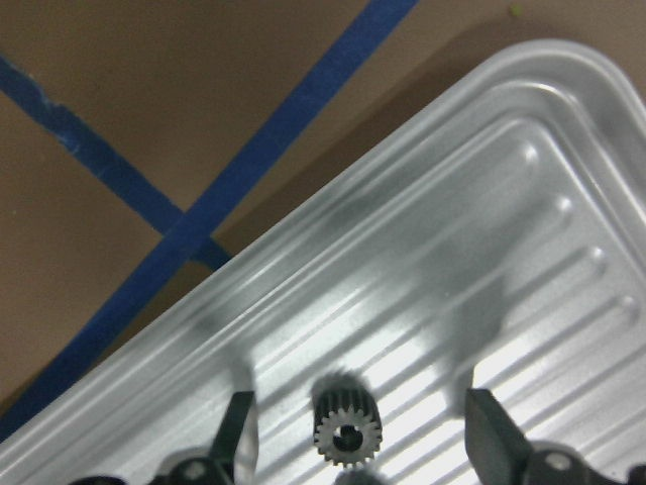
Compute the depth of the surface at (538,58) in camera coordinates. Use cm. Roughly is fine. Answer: 12
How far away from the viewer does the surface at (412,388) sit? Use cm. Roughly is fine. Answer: 15
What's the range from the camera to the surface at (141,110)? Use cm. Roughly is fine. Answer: 14
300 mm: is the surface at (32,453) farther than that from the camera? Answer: no
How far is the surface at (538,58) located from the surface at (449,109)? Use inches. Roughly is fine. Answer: 1
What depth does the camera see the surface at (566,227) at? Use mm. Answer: 143
